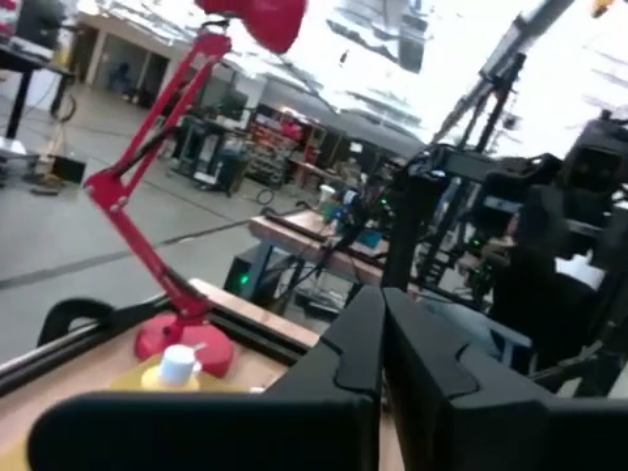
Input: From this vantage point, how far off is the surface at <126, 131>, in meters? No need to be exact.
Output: 5.71m.
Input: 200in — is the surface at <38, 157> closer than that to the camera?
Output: Yep.
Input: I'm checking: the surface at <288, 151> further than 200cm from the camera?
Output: Yep.
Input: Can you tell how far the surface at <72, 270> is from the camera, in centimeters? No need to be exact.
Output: 258cm.
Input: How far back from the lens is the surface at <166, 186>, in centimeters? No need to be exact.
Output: 527cm.
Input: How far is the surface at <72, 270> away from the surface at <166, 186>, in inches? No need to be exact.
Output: 111in.
